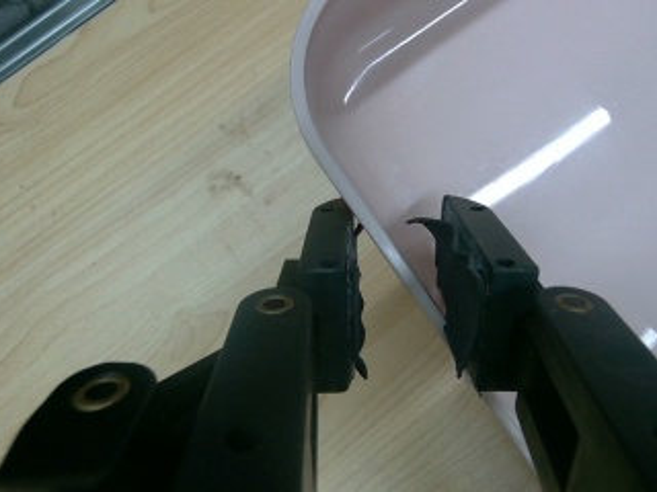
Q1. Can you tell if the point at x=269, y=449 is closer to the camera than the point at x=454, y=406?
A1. yes

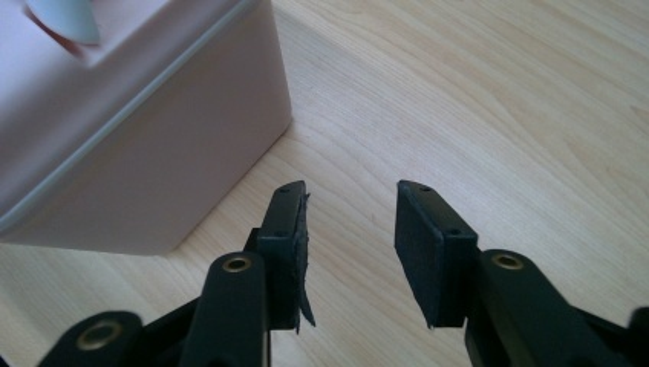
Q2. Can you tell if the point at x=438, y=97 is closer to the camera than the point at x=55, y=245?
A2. no

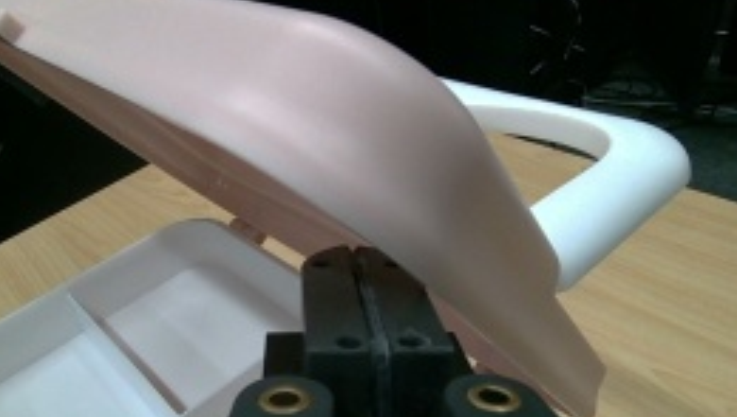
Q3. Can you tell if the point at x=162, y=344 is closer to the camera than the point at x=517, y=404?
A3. no

